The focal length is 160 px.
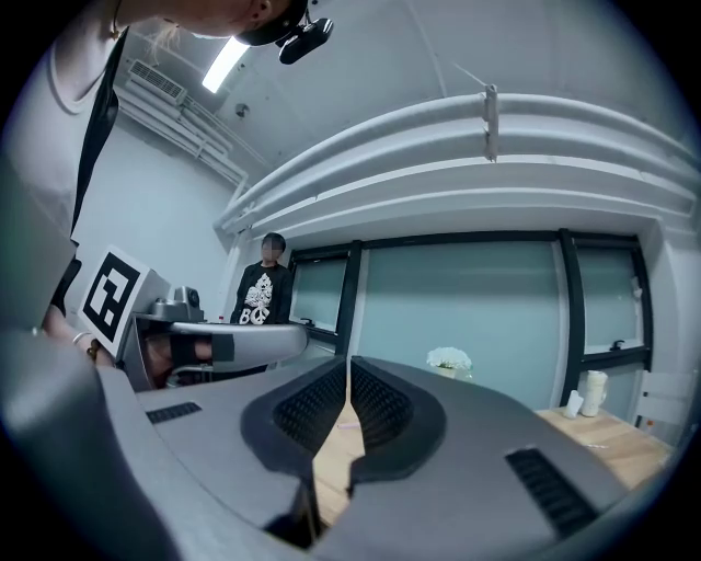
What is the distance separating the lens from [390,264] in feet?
4.417

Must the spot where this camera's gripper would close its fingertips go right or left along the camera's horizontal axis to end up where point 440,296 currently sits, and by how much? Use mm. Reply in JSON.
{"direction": "right", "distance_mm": 619}

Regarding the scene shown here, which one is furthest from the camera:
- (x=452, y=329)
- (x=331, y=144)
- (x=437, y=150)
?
(x=452, y=329)

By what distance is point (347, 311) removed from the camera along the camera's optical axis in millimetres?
1314

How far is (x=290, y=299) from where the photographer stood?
1.224 metres

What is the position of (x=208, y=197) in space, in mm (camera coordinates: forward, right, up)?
(1747, -2039, 1105)

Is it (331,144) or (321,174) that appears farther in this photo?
(321,174)

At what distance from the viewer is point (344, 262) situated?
61.52 inches

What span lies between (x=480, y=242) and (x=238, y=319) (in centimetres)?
185.4

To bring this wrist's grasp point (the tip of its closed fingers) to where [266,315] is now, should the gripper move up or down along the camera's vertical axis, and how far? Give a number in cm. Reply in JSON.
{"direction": "down", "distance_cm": 22.3}

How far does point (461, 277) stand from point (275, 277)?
1.361 m

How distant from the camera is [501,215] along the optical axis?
0.772 m

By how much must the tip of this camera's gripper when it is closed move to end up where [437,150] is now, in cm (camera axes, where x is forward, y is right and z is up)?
(59.4, 45.5, 72.5)

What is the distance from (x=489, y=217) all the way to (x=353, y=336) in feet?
4.266

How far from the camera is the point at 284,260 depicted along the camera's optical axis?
1875mm

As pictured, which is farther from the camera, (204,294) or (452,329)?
(204,294)

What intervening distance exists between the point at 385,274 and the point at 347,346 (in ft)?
2.184

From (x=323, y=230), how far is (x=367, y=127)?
87.0cm

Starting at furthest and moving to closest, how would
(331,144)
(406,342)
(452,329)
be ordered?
(406,342) → (452,329) → (331,144)

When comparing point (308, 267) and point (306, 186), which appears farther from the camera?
point (308, 267)

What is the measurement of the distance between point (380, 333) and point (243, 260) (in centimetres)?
198.0

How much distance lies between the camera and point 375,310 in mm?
1298

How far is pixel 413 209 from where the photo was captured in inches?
39.47

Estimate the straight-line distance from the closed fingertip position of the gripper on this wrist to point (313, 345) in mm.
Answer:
1517

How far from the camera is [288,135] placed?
178.1cm

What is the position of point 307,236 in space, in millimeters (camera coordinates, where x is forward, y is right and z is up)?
(1539, -449, 389)

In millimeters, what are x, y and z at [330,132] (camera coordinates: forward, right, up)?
(1705, -300, 1846)
